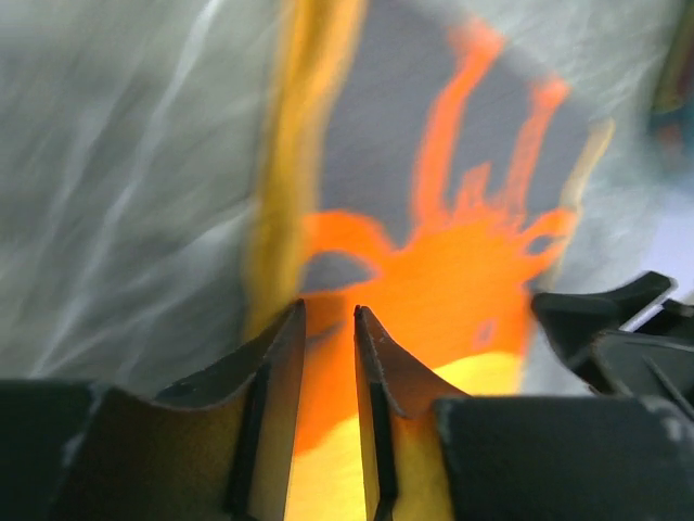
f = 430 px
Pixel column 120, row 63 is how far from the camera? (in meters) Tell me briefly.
Pixel column 120, row 63 has a depth from the camera of 0.095 meters.
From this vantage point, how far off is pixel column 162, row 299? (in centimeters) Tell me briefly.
Pixel column 162, row 299 sits 11.8 centimeters from the camera.
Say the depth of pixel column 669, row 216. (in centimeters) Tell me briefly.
Along the camera's viewing axis, pixel column 669, row 216 is 63.7 centimeters out.
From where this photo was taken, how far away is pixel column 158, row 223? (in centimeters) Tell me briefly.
Relative to the camera, pixel column 158, row 223 sits at a depth of 11.1 centimeters.
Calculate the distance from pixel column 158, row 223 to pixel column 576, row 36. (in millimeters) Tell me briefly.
A string stretched from pixel column 158, row 223 to pixel column 576, row 36 would measure 269 millimeters.
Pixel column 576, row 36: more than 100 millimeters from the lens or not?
yes
